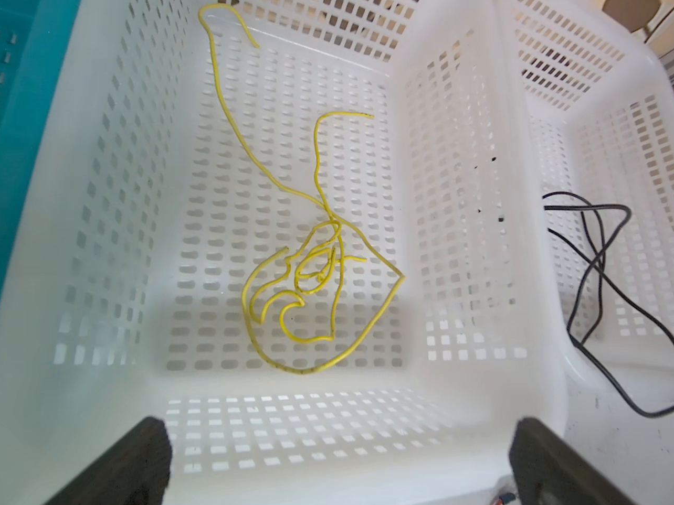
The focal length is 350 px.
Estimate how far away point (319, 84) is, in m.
0.320
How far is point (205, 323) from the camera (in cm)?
22.7
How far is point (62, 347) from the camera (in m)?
0.130
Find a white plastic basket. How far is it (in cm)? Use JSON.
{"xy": [155, 216], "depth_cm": 22.1}
